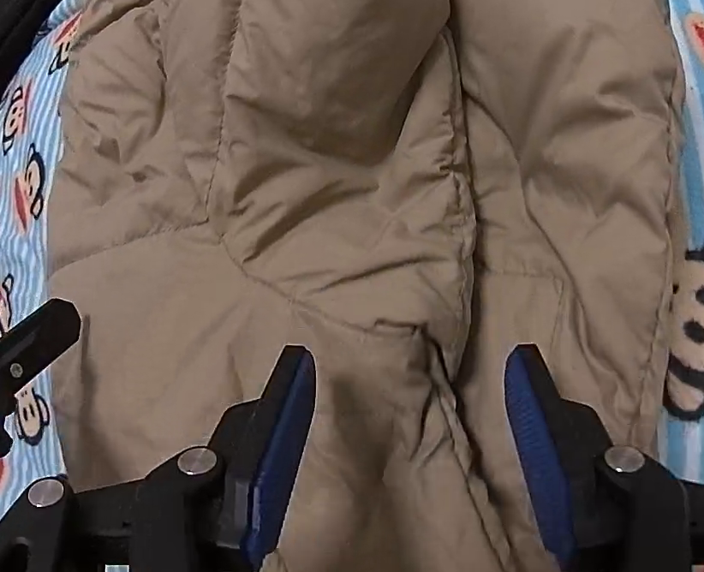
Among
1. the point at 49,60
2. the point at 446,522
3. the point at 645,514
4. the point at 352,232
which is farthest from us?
the point at 49,60

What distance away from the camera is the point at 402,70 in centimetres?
16.1

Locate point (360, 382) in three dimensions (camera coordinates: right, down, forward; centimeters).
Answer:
(0.2, 2.6, 13.9)

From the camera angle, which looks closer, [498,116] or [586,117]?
[586,117]

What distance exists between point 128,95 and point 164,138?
1.52 inches

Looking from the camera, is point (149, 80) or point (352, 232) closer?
point (352, 232)

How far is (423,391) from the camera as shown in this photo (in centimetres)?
13.8

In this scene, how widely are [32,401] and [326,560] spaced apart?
0.389m

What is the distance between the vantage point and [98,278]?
203mm

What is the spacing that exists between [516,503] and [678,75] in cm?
13.6

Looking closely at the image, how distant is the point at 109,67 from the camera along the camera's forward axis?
214mm

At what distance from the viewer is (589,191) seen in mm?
136

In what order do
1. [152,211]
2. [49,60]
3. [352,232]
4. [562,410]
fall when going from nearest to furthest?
1. [562,410]
2. [352,232]
3. [152,211]
4. [49,60]

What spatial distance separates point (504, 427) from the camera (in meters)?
0.136

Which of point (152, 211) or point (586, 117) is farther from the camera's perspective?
point (152, 211)

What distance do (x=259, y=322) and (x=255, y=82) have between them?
0.245 ft

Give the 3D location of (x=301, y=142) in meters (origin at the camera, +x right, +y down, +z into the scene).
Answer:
(-0.017, -0.046, 0.166)

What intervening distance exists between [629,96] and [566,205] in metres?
0.037

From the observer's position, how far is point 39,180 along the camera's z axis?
1.378 feet

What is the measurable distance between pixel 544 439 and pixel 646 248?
0.230 ft

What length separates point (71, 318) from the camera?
0.198m

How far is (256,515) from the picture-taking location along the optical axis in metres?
0.076

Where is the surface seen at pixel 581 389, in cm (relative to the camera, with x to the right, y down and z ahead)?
(6.0, 2.9, 12.9)
